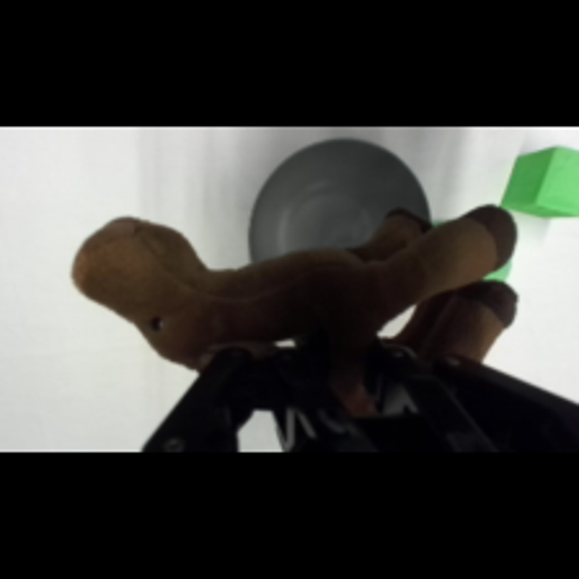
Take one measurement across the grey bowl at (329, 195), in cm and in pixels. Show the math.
Real span ~ 15.8 cm
Edge pixels: (254, 208), (417, 181)
Apparent span = sqrt((417 - 254)**2 + (208 - 181)**2) = 165 px
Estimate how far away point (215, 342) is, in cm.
13.3
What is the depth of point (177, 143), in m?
0.335
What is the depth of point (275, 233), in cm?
34.0
